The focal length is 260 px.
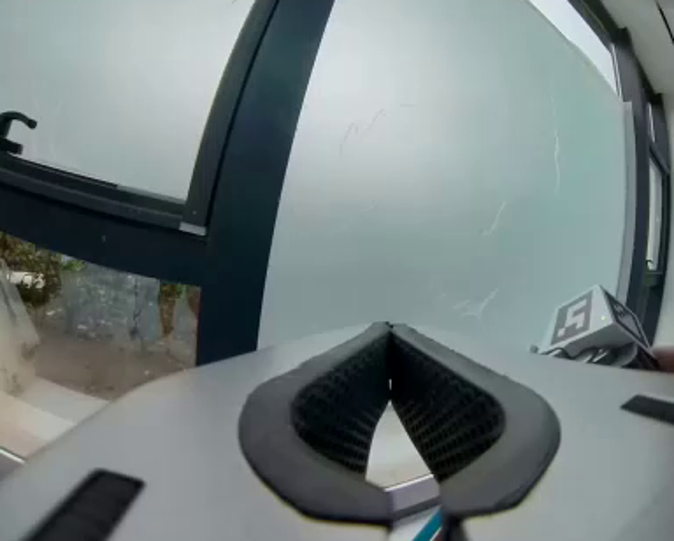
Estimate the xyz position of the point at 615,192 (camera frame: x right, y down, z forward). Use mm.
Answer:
(1209, -261, 745)

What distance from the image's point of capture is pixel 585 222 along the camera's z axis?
2.201 feet

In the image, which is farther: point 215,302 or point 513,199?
point 513,199

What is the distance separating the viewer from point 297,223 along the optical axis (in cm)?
40.6

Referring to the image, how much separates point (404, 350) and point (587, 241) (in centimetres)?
103.9

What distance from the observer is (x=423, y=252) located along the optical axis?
1.608ft

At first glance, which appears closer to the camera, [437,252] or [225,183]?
[225,183]

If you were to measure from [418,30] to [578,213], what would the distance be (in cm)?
77.4

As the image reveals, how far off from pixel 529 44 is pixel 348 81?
25.43 inches

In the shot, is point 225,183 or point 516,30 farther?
point 516,30

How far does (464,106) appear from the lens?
0.44 metres

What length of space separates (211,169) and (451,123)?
45.1 centimetres

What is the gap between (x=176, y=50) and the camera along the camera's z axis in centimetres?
32.4

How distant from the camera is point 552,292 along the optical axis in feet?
2.17

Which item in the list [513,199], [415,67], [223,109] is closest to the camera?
[223,109]

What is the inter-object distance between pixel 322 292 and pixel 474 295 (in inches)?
13.60

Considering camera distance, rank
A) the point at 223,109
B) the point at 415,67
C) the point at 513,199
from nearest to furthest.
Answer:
1. the point at 223,109
2. the point at 415,67
3. the point at 513,199

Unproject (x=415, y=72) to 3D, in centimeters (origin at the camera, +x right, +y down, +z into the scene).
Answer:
(14.2, -37.5, 39.7)

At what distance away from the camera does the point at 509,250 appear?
56.1 cm

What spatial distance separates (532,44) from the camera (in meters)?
0.46

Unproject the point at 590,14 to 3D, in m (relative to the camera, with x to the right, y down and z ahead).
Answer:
(1.324, -1.272, 0.558)

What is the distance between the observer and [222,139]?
297mm

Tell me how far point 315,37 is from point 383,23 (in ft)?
0.69
